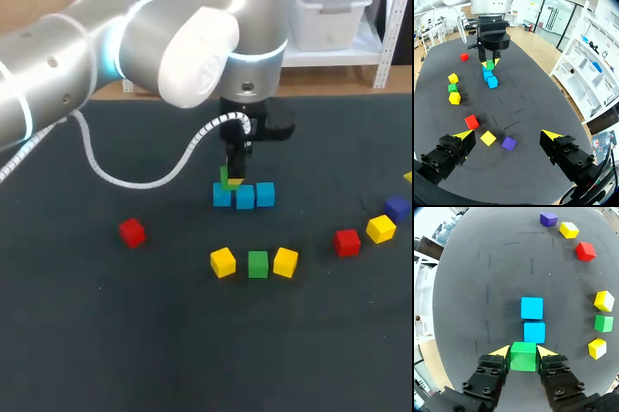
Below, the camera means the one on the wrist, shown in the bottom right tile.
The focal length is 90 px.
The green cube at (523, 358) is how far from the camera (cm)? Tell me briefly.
The distance between the lens and the green cube at (523, 358) is 9.9 cm.
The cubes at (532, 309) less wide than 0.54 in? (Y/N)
N
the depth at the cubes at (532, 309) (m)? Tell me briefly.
The cubes at (532, 309) appears at a camera distance of 0.127 m.
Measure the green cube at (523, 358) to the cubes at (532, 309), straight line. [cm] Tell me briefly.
The Euclidean distance from the green cube at (523, 358) to the cubes at (532, 309) measures 6.6 cm.
